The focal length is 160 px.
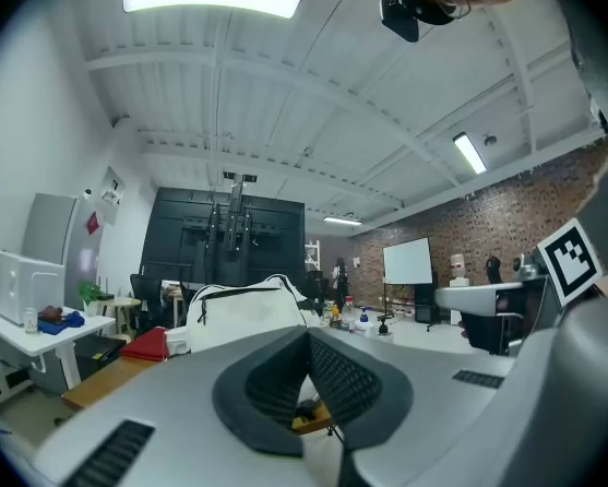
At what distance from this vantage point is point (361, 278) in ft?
16.496

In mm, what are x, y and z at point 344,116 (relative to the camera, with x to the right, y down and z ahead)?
(509, -1620, 1754)

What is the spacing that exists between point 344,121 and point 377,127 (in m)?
0.477

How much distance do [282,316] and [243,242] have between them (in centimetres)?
71.3

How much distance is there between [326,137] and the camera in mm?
2120

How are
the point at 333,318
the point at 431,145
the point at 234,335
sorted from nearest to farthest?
1. the point at 234,335
2. the point at 333,318
3. the point at 431,145

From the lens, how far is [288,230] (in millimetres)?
1292

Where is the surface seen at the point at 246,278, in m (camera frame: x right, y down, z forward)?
(-0.360, 0.221, 0.981)

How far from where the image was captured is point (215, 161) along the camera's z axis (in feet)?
7.247

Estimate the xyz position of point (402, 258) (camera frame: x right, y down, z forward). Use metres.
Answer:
(2.165, 0.327, 3.306)

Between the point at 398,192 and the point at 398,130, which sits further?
the point at 398,192

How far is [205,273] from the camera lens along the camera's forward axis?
90.2 cm

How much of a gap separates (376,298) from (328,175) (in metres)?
3.585

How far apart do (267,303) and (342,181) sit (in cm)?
323.4

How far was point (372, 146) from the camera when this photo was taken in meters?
2.259

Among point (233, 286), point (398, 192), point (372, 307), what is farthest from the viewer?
point (372, 307)

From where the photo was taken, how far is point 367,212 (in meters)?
4.800

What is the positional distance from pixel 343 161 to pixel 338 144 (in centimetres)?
41.1

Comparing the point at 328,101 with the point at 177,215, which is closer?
the point at 177,215

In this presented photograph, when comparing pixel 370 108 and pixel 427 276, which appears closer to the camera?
pixel 370 108

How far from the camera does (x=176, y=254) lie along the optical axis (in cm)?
95.8

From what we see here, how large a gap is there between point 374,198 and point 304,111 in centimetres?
255.7

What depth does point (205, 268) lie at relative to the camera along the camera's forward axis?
35.84 inches
